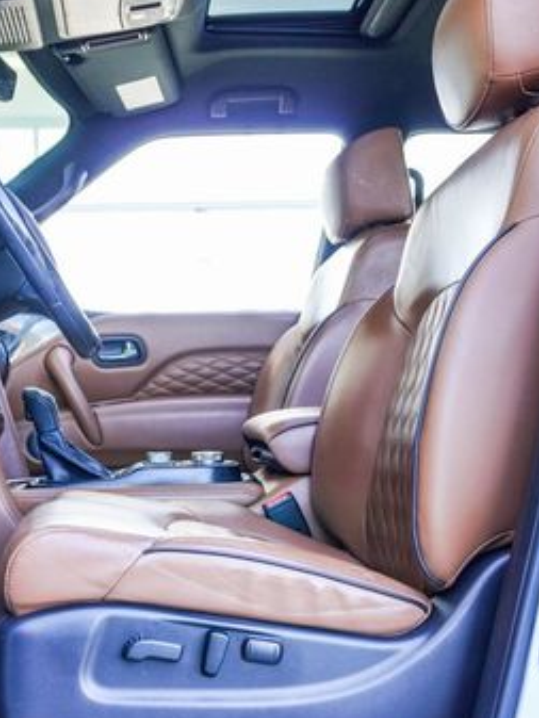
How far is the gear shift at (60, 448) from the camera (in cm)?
168.0
